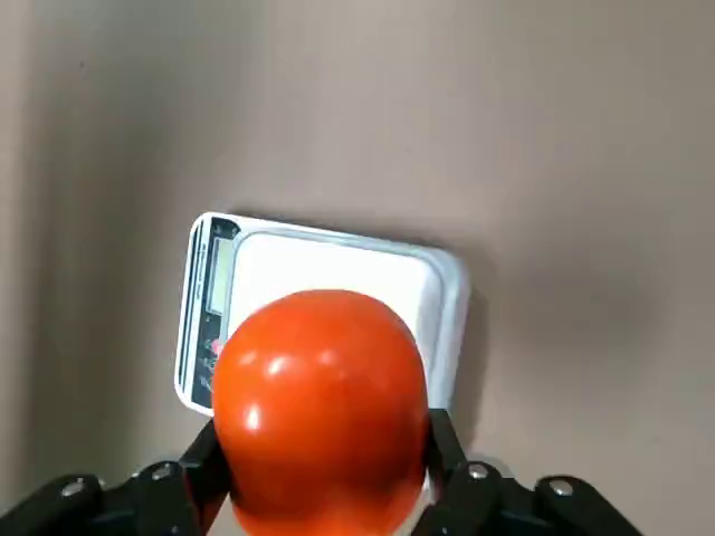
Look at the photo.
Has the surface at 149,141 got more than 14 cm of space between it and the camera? yes
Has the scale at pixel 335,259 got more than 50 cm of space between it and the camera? no
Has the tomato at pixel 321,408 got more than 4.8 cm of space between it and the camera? yes
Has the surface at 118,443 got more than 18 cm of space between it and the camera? yes
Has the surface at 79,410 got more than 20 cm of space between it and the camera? yes
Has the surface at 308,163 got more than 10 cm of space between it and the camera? yes
